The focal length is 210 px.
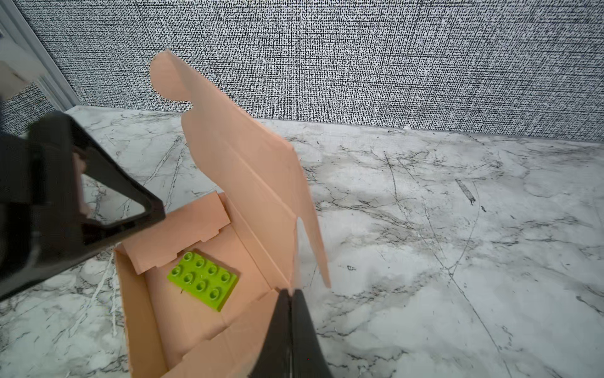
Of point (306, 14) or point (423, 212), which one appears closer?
point (423, 212)

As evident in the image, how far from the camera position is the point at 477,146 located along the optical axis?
1.188 ft

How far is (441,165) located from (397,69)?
7.23 inches

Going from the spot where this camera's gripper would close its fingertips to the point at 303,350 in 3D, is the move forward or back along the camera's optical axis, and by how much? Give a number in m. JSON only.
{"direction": "back", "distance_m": 0.032}

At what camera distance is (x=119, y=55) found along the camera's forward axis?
470 mm

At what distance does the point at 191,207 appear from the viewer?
23.2 centimetres

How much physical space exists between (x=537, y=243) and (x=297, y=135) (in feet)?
1.139

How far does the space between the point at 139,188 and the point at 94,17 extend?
1.706 feet

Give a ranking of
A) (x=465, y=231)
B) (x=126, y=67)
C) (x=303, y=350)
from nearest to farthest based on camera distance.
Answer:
(x=303, y=350) → (x=465, y=231) → (x=126, y=67)

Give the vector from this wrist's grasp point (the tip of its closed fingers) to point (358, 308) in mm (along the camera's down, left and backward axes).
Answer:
(61, -62, -104)

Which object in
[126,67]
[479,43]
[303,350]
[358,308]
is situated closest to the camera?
[303,350]

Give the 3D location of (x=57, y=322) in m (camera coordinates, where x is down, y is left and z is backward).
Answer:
(0.123, 0.219, -0.196)

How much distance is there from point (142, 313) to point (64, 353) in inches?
2.80

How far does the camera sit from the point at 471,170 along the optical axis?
323 millimetres

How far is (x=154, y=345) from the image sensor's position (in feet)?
0.570

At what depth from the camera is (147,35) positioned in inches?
17.08

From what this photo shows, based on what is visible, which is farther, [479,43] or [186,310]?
[479,43]

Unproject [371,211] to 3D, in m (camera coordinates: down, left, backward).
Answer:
(0.037, -0.102, -0.275)

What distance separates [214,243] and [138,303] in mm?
81

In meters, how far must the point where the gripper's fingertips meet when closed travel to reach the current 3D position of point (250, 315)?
0.115

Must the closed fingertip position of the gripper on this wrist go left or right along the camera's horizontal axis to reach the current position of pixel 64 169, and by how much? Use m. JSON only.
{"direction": "left", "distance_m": 0.101}

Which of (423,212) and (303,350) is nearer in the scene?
(303,350)

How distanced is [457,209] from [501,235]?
0.048 metres

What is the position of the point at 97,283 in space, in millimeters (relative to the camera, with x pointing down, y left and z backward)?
(100, 204, -220)

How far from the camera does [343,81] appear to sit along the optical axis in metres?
0.419

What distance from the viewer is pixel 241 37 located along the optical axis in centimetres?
40.6

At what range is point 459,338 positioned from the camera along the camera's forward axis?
0.180 m
